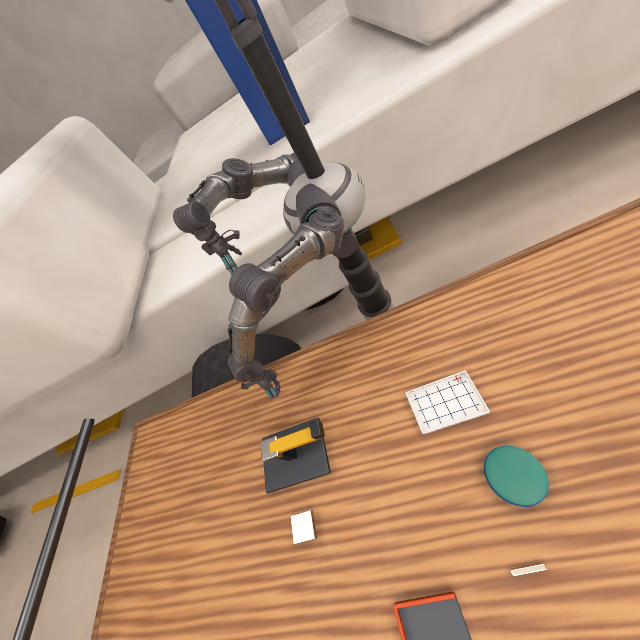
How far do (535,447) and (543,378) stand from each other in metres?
0.156

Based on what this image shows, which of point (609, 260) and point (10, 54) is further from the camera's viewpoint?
point (10, 54)

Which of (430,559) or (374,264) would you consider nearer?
(430,559)

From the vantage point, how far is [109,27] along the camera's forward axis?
11.878ft

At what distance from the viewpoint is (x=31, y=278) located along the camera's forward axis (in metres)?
1.052

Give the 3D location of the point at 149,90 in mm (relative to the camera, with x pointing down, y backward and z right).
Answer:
(-3441, -4160, -2556)

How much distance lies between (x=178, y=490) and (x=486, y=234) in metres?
2.177

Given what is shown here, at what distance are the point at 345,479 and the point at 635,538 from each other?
53.1 centimetres

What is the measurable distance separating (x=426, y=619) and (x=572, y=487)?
37.6cm

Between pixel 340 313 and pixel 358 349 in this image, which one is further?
pixel 340 313

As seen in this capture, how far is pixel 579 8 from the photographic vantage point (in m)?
1.174

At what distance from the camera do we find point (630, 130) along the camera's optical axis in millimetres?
1793

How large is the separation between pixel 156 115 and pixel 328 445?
5735 millimetres

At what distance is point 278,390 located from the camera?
803 mm

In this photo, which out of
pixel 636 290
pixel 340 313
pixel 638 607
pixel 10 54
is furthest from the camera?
pixel 10 54

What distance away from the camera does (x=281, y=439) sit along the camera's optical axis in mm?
697

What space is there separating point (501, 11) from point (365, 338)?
163.9 centimetres

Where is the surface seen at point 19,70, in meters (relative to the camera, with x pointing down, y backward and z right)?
(-3.373, -3.751, -4.062)

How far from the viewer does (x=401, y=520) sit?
622 mm

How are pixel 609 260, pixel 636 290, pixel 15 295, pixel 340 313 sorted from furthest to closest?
1. pixel 340 313
2. pixel 15 295
3. pixel 609 260
4. pixel 636 290

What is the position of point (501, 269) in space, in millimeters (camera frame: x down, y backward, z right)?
(-148, -811, 530)

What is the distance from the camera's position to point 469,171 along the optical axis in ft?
5.485

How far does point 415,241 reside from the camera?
2.108m
